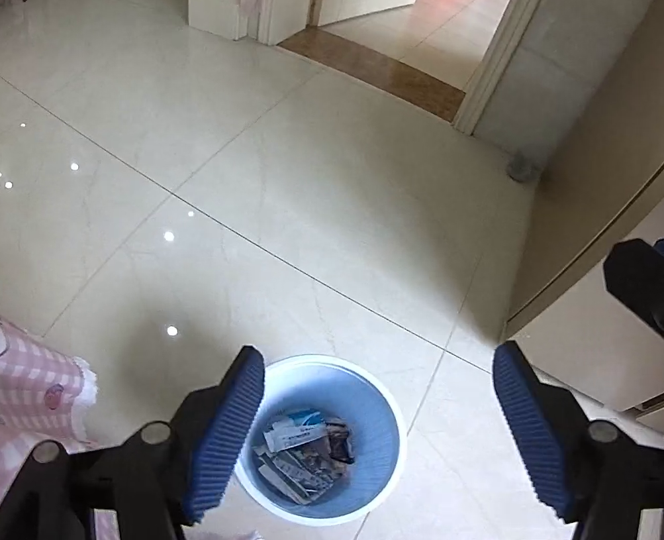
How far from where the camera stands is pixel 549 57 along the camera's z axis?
1.051 metres

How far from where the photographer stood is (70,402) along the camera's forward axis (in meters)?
0.341

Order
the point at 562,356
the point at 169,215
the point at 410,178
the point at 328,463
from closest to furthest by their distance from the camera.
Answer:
the point at 328,463
the point at 562,356
the point at 169,215
the point at 410,178

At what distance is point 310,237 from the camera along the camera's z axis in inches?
41.24

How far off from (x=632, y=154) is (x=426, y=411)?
27.93 inches

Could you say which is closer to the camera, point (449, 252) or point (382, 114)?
point (449, 252)

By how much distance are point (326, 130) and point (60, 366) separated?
3.694ft

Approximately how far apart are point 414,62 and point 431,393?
1454mm

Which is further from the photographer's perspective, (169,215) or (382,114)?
(382,114)

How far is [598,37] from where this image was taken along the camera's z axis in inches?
35.36

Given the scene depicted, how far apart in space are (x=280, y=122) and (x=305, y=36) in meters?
0.660

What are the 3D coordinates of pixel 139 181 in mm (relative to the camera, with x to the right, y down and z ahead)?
(-556, -243, 1055)

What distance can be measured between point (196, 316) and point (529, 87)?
1246 millimetres

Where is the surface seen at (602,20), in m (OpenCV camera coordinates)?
(0.792, -0.747, 0.849)

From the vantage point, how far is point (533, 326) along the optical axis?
2.705ft

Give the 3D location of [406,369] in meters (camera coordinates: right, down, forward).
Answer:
(0.167, 0.228, 0.901)

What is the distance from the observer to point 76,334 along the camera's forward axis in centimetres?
80.1

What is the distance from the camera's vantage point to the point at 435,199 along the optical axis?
119.8 centimetres

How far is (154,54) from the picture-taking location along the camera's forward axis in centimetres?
140.1

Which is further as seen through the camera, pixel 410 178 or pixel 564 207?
pixel 410 178

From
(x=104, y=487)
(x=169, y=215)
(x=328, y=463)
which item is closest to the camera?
(x=104, y=487)

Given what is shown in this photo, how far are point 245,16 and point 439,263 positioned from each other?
127.7 centimetres

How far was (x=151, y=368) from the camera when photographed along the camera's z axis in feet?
2.635
